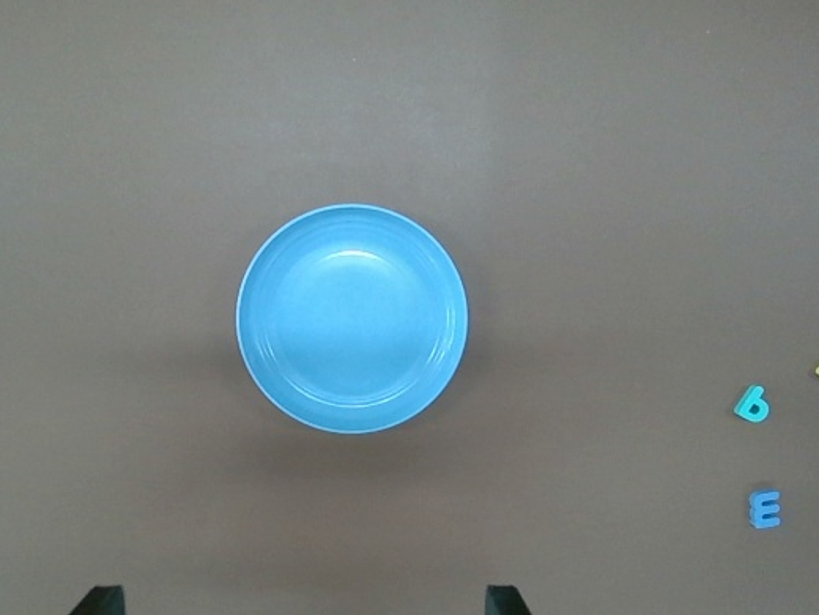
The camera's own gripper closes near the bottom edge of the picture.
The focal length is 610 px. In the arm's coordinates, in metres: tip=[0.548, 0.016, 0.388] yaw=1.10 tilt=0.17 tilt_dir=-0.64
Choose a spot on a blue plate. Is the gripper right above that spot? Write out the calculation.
Blue plate: pixel (352, 298)
Spot straight below the gripper: (345, 326)
Offset right in the image ≈ 0.007 m
Offset up in the image ≈ 0.024 m
Image right, in the arm's axes = (cos(yaw), sin(yaw)) = (cos(1.10), sin(1.10)) = (0.454, 0.891)
Image up, in the arm's axes = (-sin(yaw), cos(yaw)) = (-0.891, 0.454)
Move = offset right · image right + offset up · image up = 0.007 · (0.454, 0.891) + 0.024 · (-0.891, 0.454) = (-0.018, 0.017) m
Goal = tip + move = (0.548, 0.016) + (-0.018, 0.017) = (0.530, 0.033) m
Distance to move = √((-0.018)² + 0.017²) = 0.025 m
Lined up (within 0.02 m)? 0.025 ≥ 0.02, so no
